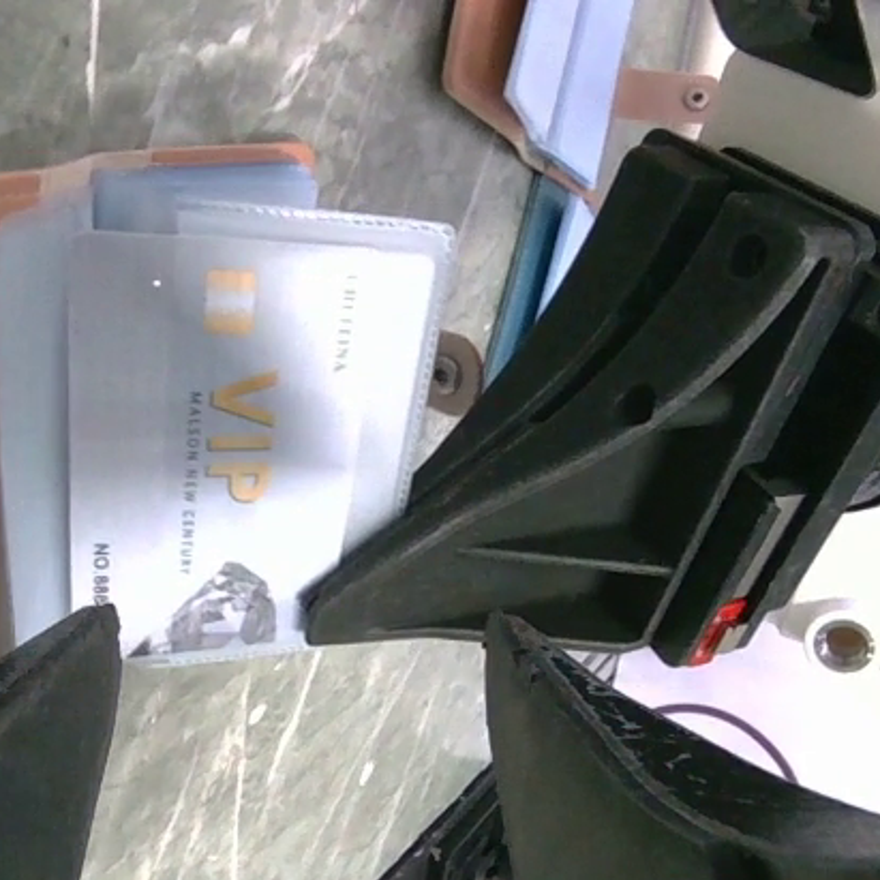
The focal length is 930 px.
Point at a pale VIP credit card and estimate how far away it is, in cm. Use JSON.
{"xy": [230, 330], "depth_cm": 16.6}
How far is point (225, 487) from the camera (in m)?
0.178
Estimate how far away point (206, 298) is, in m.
0.163
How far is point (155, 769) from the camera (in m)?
0.243
